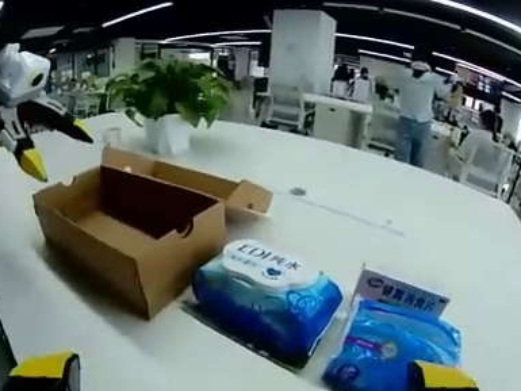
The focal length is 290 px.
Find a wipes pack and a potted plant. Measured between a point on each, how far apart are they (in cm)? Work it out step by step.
Wipes pack: pixel (259, 294), depth ≈ 26.9 cm
Potted plant: pixel (173, 94), depth ≈ 71.7 cm
Difference in the image plane ≈ 48.8 cm
Depth difference = 71.7 − 26.9 = 44.8 cm
Total distance = √(difference in the image plane² + depth difference²) = √(48.8² + 44.8²) = 66.2 cm
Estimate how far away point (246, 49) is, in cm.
524.1
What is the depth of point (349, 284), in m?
0.37
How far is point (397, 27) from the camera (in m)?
4.21
